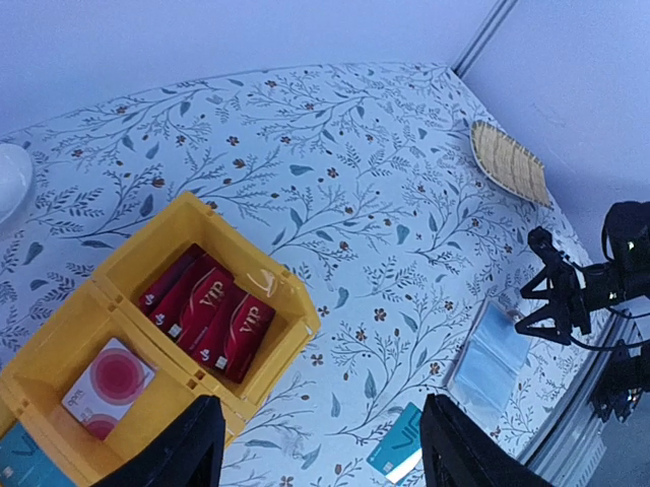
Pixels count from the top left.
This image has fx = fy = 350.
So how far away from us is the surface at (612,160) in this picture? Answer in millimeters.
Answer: 544
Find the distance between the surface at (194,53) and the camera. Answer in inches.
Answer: 17.0
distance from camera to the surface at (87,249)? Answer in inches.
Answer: 12.5
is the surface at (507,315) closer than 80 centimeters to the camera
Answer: yes
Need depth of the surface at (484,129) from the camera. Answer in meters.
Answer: 0.608
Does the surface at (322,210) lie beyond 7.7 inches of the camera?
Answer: yes
